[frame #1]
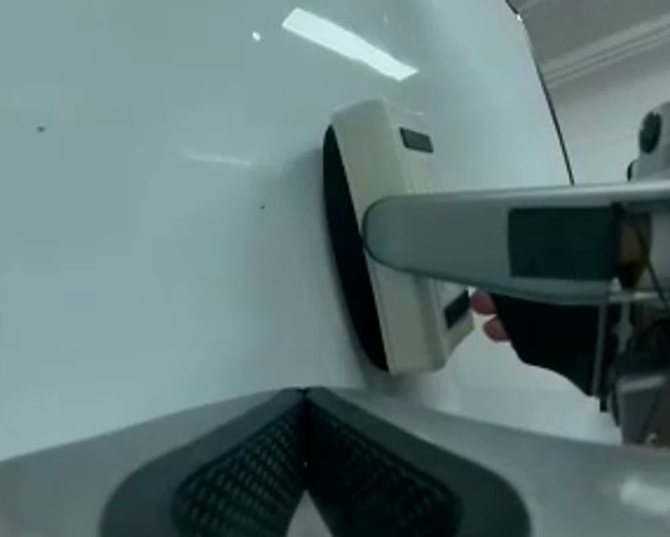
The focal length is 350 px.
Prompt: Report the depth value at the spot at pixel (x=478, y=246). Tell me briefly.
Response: 11.8 cm, roughly.

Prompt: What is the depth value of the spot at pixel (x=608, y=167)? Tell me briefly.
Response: 278.6 cm from the camera.

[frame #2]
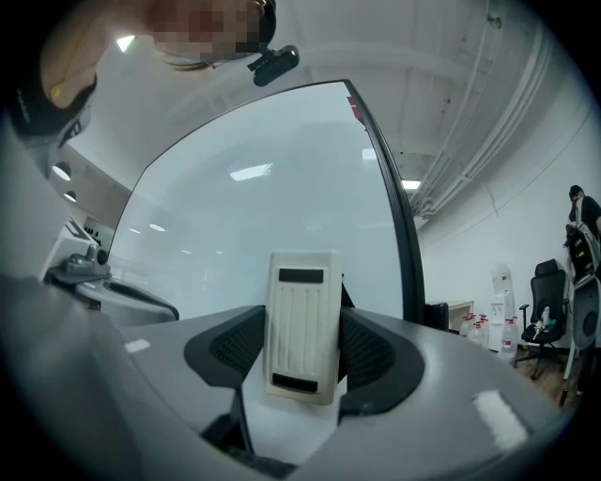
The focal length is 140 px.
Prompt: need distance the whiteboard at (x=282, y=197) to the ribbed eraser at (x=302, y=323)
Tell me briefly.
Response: Roughly 16.6 cm in a straight line.

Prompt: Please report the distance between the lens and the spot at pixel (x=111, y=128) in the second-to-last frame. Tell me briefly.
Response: Looks like 10.3 cm.

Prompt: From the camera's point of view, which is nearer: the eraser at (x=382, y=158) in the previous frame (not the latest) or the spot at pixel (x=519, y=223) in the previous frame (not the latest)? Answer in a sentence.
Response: That's the spot at pixel (x=519, y=223) in the previous frame (not the latest).

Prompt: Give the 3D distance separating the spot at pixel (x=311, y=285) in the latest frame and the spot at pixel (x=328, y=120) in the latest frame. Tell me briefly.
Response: Around 33.2 cm.

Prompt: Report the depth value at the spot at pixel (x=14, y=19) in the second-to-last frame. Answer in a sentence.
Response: I'd say 7.4 cm.

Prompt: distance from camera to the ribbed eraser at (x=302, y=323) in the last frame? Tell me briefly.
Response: Somewhere near 8.8 cm.

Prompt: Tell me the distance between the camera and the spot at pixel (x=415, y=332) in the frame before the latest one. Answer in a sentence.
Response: It's roughly 16.0 cm from the lens.

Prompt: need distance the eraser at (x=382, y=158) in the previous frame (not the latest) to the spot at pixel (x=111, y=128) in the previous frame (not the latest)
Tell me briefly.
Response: About 11.2 cm, straight-line.

